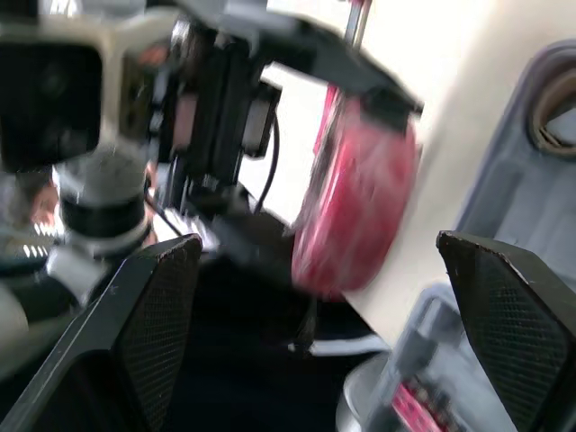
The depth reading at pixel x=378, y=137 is 100 mm.
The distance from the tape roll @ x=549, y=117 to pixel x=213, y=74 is 158 mm.
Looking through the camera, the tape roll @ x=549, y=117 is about 167 mm away.
